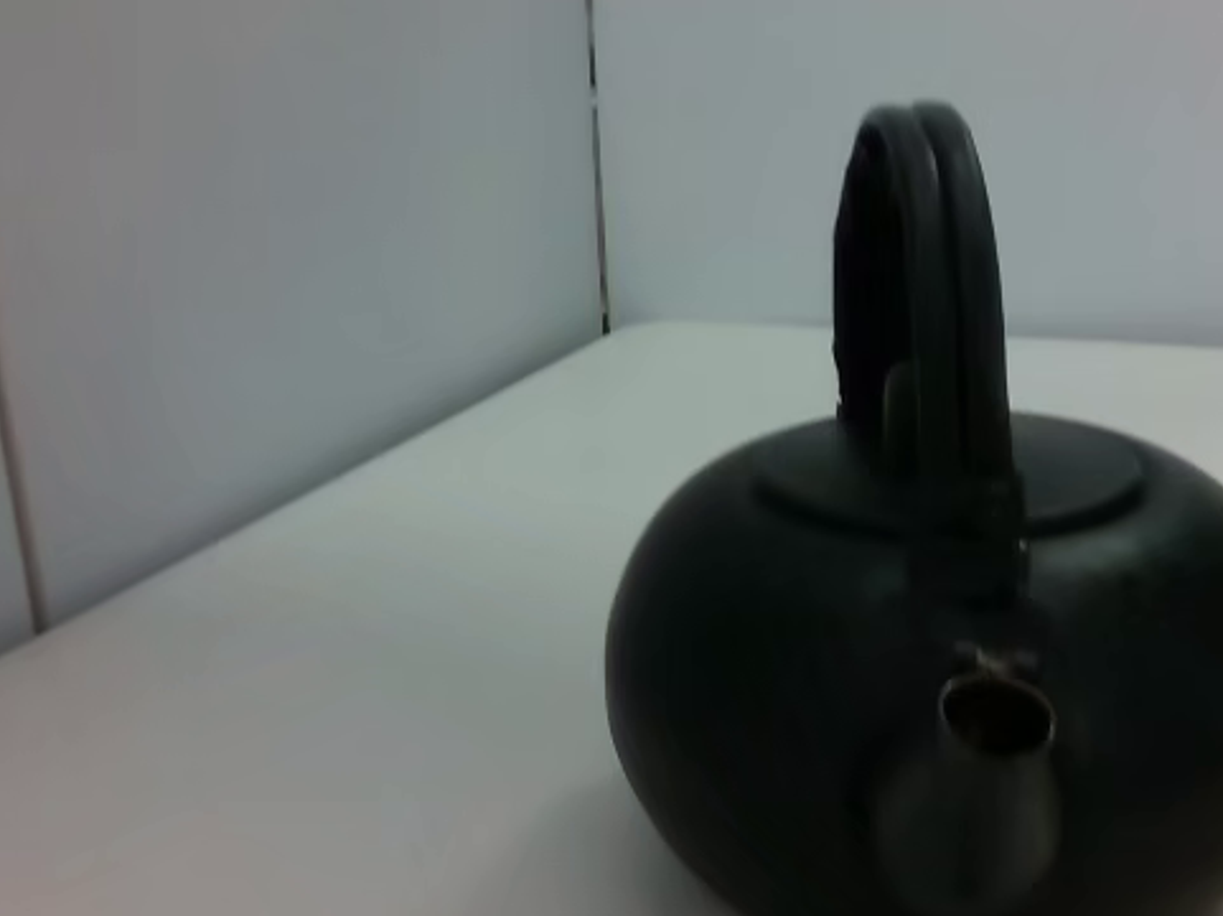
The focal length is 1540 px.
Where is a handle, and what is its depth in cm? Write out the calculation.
Location: (919, 352)
Edge pixels: (895, 109), (944, 582)
Size in the image = √((944 − 895)² + (582 − 109)²) = 476 px
Actual size ≈ 8.5 cm
Distance from the camera = focal length × actual size ÷ size in the image = 1540 × 8.5 ÷ 476 = 27.5 cm
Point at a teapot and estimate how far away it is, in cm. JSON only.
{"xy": [914, 739], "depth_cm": 24.4}
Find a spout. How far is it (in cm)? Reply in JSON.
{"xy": [964, 815], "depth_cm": 22.5}
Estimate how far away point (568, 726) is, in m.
0.393
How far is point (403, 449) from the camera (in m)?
0.628
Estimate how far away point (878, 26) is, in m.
0.704
